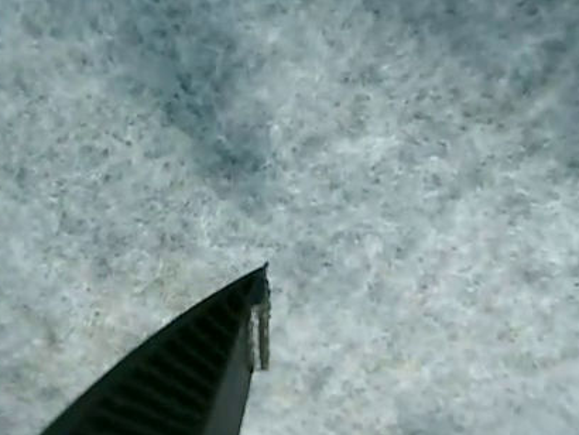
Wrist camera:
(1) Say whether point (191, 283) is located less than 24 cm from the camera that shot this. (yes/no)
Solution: yes
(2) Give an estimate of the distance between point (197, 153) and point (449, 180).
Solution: approx. 6.8 cm
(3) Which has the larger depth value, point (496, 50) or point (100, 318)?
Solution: point (100, 318)
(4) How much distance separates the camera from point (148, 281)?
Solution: approx. 18.3 cm
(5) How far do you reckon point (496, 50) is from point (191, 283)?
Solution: approx. 10.3 cm
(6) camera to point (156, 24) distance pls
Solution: approx. 16.4 cm
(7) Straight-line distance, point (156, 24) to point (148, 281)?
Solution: approx. 7.1 cm
